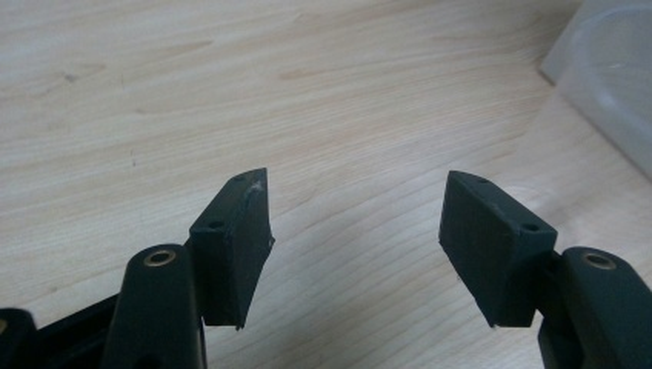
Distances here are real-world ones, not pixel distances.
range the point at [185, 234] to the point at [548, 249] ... 148 millimetres
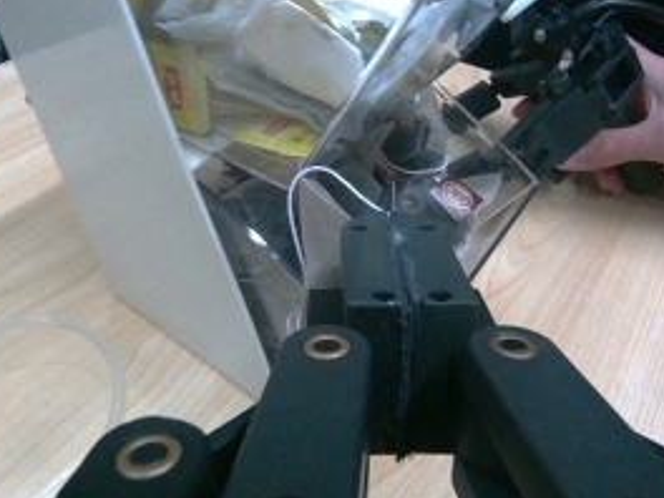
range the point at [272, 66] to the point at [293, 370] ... 109 millimetres
